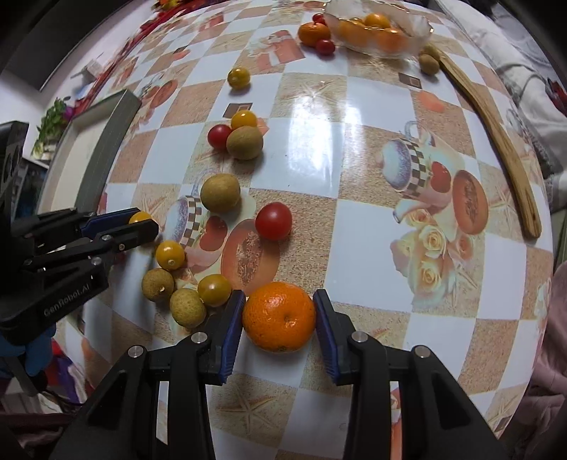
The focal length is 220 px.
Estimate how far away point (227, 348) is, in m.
0.07
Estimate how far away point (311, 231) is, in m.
0.14
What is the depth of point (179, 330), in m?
0.15
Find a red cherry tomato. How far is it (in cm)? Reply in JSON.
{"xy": [274, 218], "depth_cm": 12.8}
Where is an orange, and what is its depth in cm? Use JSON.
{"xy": [278, 313], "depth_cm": 9.8}
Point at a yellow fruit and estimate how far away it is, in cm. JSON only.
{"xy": [170, 254], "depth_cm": 14.1}
